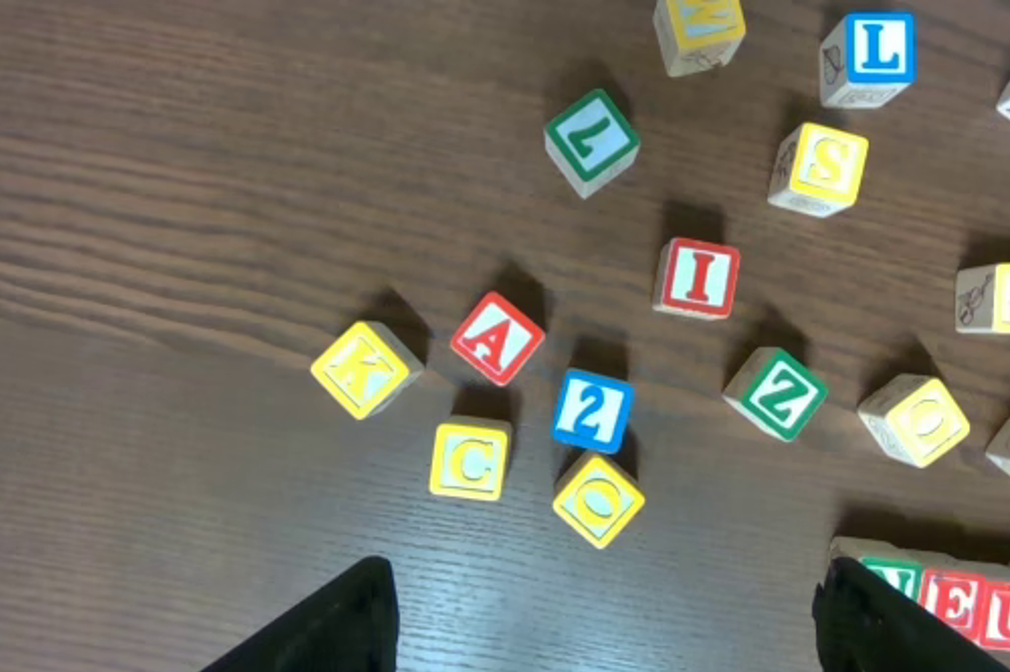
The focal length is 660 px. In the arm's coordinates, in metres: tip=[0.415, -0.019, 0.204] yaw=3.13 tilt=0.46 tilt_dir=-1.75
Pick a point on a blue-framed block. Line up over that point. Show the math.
Blue-framed block: at (578, 436)
Going straight down, the gripper lands at: (564, 443)
Gap right in the picture ~ 0.006 m
Gap up in the picture ~ 0.002 m
Picture right, in the arm's axes = (cos(yaw), sin(yaw)) = (cos(3.13), sin(3.13)) = (-1.000, 0.012)
Picture up, in the arm's axes = (-sin(yaw), cos(yaw)) = (-0.012, -1.000)
Move = gap right * picture right + gap up * picture up = 0.006 * (-1.000, 0.012) + 0.002 * (-0.012, -1.000) = (-0.006, -0.002) m
Goal = tip + move = (0.415, -0.019) + (-0.006, -0.002) = (0.409, -0.021) m
Length of the move = sqrt((-0.006)**2 + (-0.002)**2) = 0.006 m
Lined up before moving (within 0.02 m)? 0.006 < 0.02, so yes
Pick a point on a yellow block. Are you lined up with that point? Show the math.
Yellow block: at (600, 501)
Going straight down, the gripper lands at: (564, 443)
Gap right in the picture ~ 0.015 m
Gap up in the picture ~ -0.025 m
Picture right, in the arm's axes = (cos(yaw), sin(yaw)) = (cos(3.13), sin(3.13)) = (-1.000, 0.012)
Picture up, in the arm's axes = (-sin(yaw), cos(yaw)) = (-0.012, -1.000)
Move = gap right * picture right + gap up * picture up = 0.015 * (-1.000, 0.012) + (-0.025) * (-0.012, -1.000) = (-0.015, 0.025) m
Goal = tip + move = (0.415, -0.019) + (-0.015, 0.025) = (0.400, 0.006) m
Length of the move = sqrt((-0.015)**2 + 0.025**2) = 0.029 m
Lined up (within 0.02 m)? 0.029 >= 0.02, so no
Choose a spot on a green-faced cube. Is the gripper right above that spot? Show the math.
Green-faced cube: at (590, 140)
Going straight down, the gripper lands at: (564, 443)
Gap right in the picture ~ 0.010 m
Gap up in the picture ~ 0.126 m
Picture right, in the arm's axes = (cos(yaw), sin(yaw)) = (cos(3.13), sin(3.13)) = (-1.000, 0.012)
Picture up, in the arm's axes = (-sin(yaw), cos(yaw)) = (-0.012, -1.000)
Move = gap right * picture right + gap up * picture up = 0.010 * (-1.000, 0.012) + 0.126 * (-0.012, -1.000) = (-0.012, -0.126) m
Goal = tip + move = (0.415, -0.019) + (-0.012, -0.126) = (0.403, -0.145) m
Length of the move = sqrt((-0.012)**2 + (-0.126)**2) = 0.127 m
Lined up (within 0.02 m)? 0.127 >= 0.02, so no
